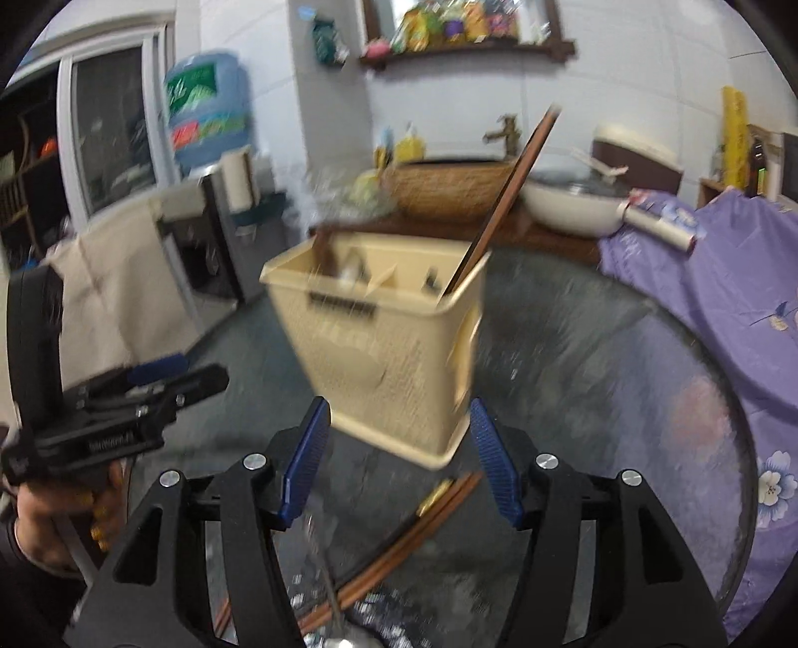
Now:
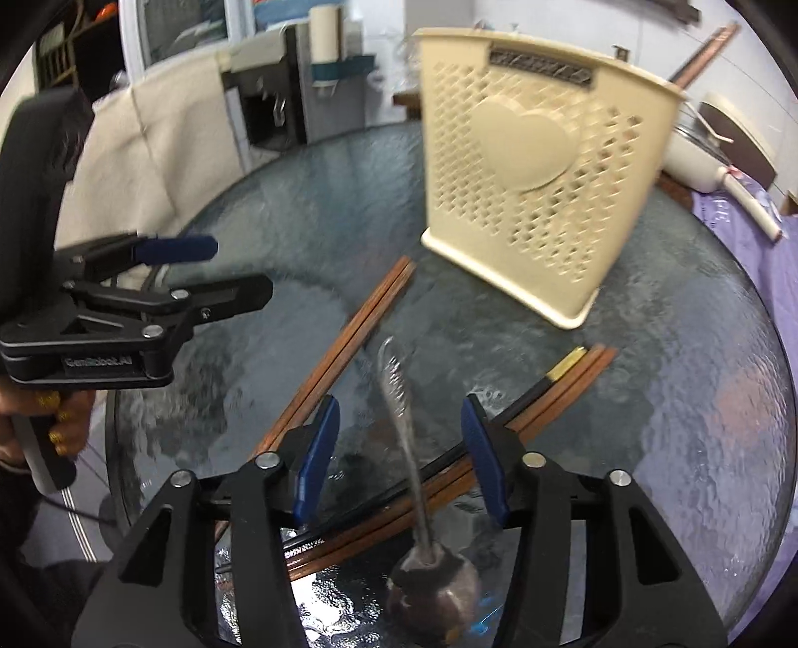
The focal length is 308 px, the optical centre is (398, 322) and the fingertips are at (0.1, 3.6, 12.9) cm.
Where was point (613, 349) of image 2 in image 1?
[479, 474]
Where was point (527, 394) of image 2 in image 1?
[400, 528]
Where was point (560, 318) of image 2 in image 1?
[429, 461]
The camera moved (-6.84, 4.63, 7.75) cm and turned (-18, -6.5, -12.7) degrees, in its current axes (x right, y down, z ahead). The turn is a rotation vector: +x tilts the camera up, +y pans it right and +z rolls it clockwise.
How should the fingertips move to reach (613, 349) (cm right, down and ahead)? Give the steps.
Match in image 1: (479, 474)
Lens distortion: too large to triangulate
Depth by eye ≈ 15.9 cm
Right of the camera ≈ 13.5 cm
Down from the camera ≈ 1.7 cm
Offset = (right, down, depth) − fingertips = (13.5, 1.7, 15.9) − (0.1, 3.6, 12.9) = (13.4, -1.9, 3.0) cm
Between the fingers? no
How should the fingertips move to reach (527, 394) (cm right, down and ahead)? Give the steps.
Match in image 1: (400, 528)
Lens distortion: too large to triangulate
Depth by eye ≈ 14.7 cm
Right of the camera ≈ 6.7 cm
Down from the camera ≈ 3.8 cm
Offset = (right, down, depth) − fingertips = (6.7, 3.8, 14.7) − (0.1, 3.6, 12.9) = (6.6, 0.2, 1.8) cm
Between the fingers? no
